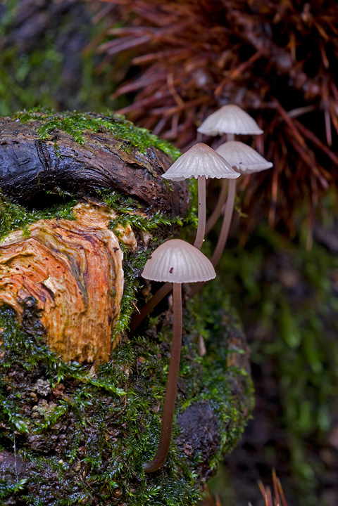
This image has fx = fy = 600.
Which is bigger in real life, the cluster of small mushrooms or the mushroom stem at (170, 387)?
A. the cluster of small mushrooms
B. the mushroom stem
Answer: A. the cluster of small mushrooms
What length does the mushroom at (174, 273) have?
A. 4 in
B. 7 in
C. 3 in
D. 2 in
Answer: D. 2 in
